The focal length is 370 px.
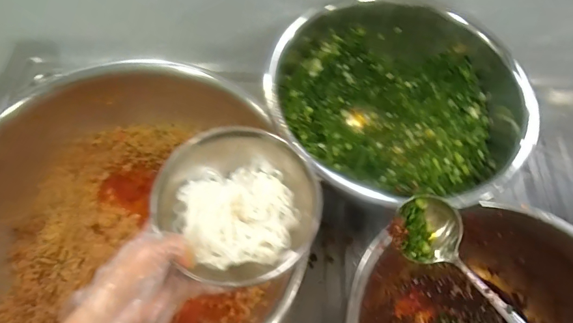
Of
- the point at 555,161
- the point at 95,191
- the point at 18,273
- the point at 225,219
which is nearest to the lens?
the point at 225,219

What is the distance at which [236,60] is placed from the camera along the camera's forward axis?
745 millimetres

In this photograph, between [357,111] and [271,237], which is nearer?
[271,237]

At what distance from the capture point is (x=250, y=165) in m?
0.438

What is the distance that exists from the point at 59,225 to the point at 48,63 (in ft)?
1.427

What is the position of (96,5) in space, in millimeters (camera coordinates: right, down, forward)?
(-358, -293, 697)

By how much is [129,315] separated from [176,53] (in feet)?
1.884

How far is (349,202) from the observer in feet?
2.029

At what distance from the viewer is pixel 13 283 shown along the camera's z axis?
0.507 metres

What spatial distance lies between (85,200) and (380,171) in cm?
46.6

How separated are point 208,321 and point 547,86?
2.512 ft

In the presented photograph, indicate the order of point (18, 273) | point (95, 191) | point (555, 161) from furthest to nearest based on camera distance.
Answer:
point (555, 161) > point (95, 191) > point (18, 273)

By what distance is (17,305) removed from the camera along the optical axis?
1.605ft

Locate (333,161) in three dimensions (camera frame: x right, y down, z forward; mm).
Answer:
(74, -1, 591)

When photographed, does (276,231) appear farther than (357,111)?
No

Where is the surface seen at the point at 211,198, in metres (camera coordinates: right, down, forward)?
(-0.077, 0.039, 0.382)

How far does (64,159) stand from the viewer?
1.932ft

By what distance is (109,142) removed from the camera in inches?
24.59

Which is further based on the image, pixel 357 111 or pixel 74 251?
pixel 357 111

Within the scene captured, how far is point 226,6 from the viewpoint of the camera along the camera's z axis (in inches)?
26.98

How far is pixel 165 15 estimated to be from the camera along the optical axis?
0.700 metres

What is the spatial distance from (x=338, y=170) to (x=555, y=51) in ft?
1.699

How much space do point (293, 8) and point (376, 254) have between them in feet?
1.474
